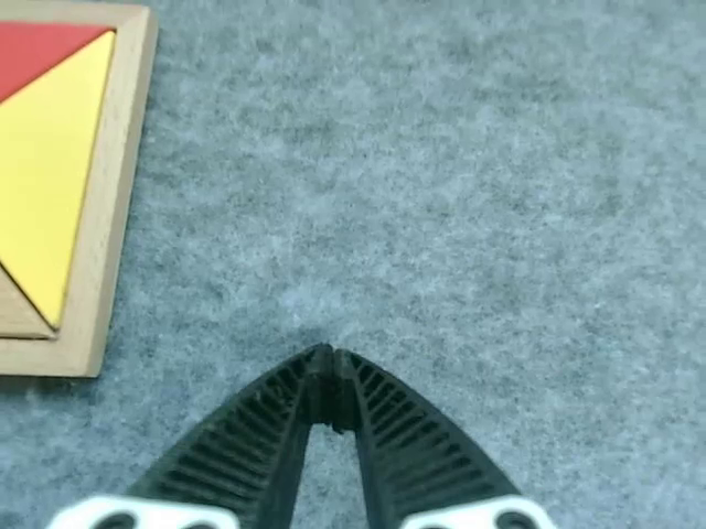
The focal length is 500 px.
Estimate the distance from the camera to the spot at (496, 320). About 15.1 cm
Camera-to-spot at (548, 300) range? About 15.3 cm
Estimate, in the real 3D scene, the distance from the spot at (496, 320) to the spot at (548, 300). About 1.8 cm
